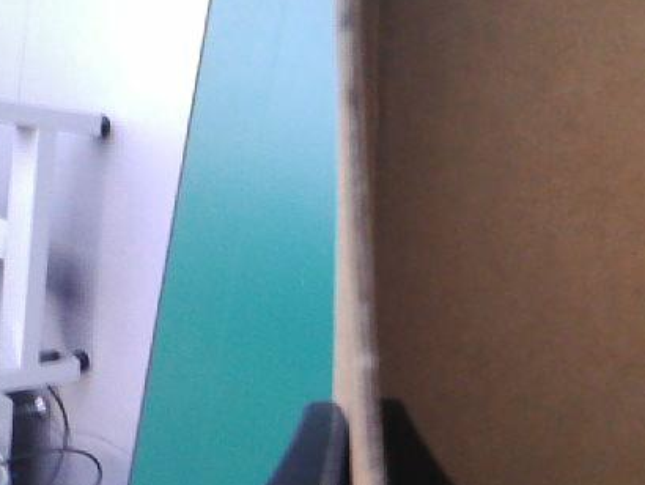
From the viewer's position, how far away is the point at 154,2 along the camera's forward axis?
140.4cm

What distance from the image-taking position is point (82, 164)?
1.522 m

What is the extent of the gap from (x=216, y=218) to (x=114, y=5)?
1.279 metres

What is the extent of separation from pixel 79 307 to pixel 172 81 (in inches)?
19.07

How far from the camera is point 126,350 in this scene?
4.776ft

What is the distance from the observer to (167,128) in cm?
138.6

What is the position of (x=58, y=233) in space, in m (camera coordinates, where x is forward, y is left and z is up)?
(1.566, 0.521, 0.017)

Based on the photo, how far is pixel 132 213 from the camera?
144.1cm

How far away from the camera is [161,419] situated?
13.59 inches

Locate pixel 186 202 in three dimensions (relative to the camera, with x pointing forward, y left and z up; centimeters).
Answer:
(32.6, 5.6, 1.7)

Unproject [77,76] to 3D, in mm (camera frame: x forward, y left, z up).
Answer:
(1535, 472, 321)

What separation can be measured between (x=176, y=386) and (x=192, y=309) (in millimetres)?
36

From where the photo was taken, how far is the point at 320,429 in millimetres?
106

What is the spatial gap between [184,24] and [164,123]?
6.84 inches

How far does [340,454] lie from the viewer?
0.324 ft

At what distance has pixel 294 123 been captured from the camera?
0.955ft
